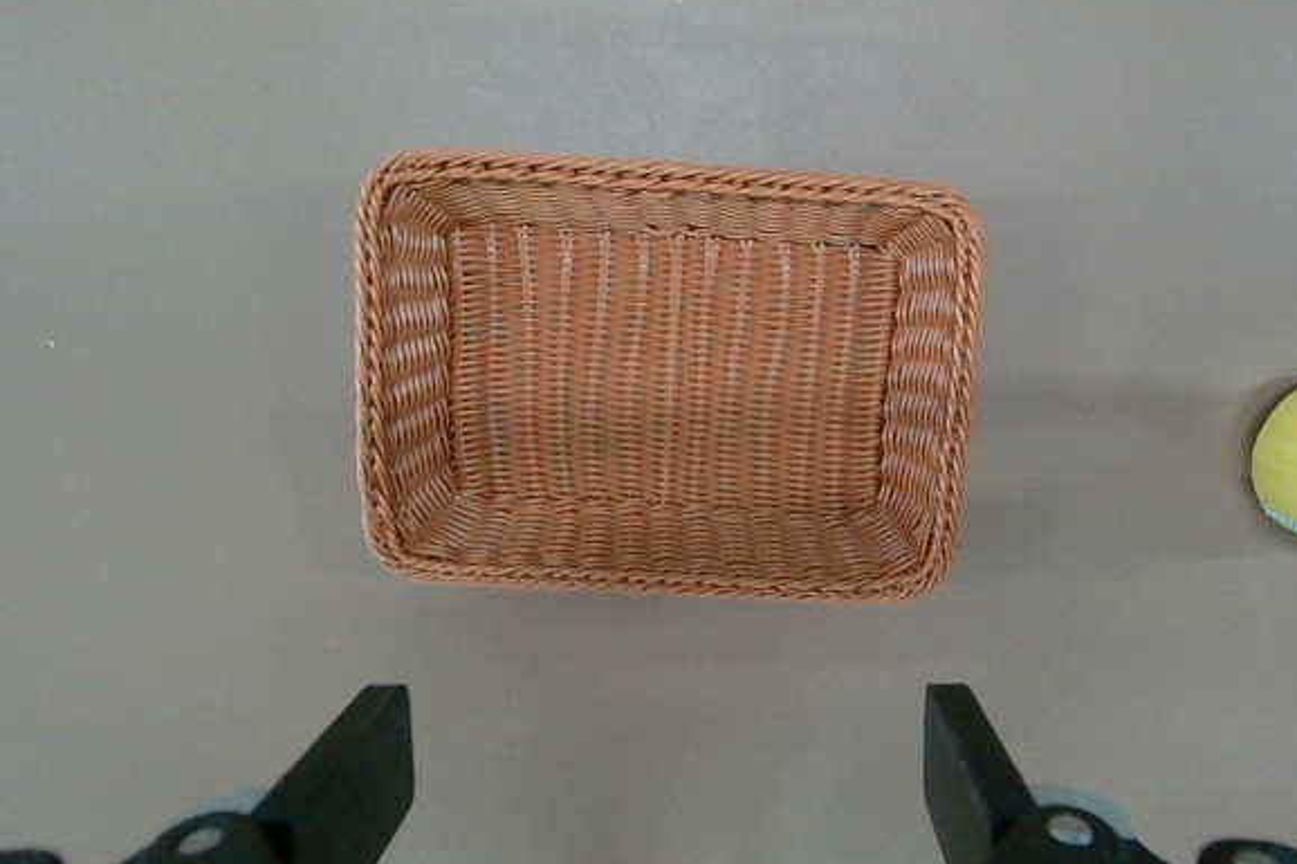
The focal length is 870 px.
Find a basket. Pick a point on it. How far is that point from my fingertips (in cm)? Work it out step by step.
Where the fingertips would meet: pixel (670, 704), depth ~ 16.4 cm
Basket: pixel (681, 378), depth ~ 54.3 cm
Forward = object depth - fingertip depth = 54.3 - 16.4 = 37.9 cm
Right of the fingertips ~ -1.7 cm
Down from the fingertips ~ -6.1 cm
Total distance = sqrt(forward**2 + right**2 + down**2) = sqrt(37.9**2 + (-1.7)**2 + (-6.1)**2) = 38.4 cm
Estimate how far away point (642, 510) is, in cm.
55.4
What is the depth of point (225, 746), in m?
0.570
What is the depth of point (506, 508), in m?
0.549
